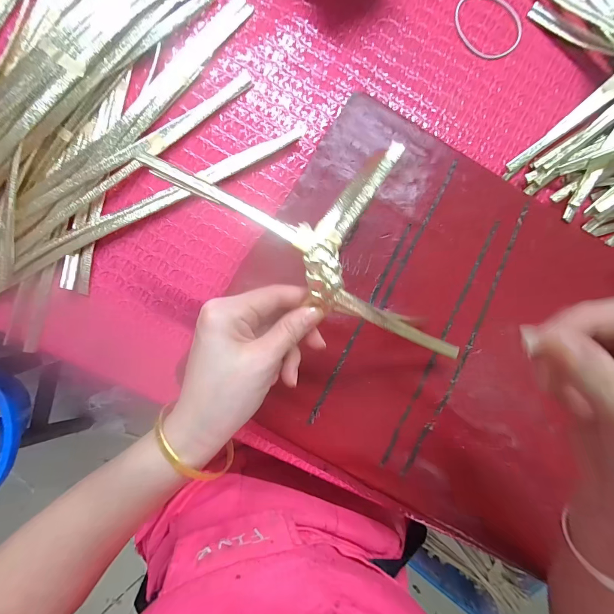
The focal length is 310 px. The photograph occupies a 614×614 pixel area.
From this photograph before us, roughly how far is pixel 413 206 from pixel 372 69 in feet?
0.481

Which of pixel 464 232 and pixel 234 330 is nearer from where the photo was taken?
pixel 234 330

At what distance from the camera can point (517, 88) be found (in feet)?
1.078

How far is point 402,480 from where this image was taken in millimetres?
286

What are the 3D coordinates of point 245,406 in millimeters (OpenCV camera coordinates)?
(-34, 54, 169)

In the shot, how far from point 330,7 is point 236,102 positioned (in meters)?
0.133

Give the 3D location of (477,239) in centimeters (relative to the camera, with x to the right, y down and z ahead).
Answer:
(15.7, -6.3, 29.8)

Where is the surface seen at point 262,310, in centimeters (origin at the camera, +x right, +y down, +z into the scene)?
(-2.7, 0.2, 18.4)

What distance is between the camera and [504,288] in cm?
30.1

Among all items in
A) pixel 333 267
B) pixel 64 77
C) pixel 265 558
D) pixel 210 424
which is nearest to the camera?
pixel 210 424

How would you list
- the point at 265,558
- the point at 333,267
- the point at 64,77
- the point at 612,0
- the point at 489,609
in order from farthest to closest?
the point at 489,609
the point at 612,0
the point at 64,77
the point at 265,558
the point at 333,267

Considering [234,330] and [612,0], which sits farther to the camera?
[612,0]

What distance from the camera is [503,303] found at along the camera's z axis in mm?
301

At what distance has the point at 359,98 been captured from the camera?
287 millimetres

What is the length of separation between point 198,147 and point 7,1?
0.203 m

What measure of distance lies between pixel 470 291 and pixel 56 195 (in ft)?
1.236

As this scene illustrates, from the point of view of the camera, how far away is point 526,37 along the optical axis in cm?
32.9

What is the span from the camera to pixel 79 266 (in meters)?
0.269

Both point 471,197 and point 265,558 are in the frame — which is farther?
point 471,197

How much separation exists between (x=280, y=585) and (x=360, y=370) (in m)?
0.160

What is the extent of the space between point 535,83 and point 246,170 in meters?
0.310

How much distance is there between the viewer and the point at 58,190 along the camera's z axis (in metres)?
0.260

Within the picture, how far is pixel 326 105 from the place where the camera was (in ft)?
0.997
